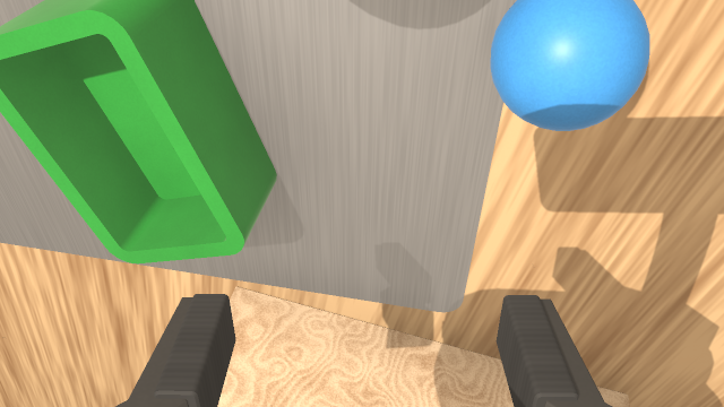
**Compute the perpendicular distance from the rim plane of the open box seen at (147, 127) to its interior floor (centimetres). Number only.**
3.3

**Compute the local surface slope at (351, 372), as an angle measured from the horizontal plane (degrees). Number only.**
90

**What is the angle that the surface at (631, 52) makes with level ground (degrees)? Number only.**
49

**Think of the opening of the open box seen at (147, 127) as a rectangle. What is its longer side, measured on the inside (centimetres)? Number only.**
8.4

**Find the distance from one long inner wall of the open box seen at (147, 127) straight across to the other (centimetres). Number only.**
5.0

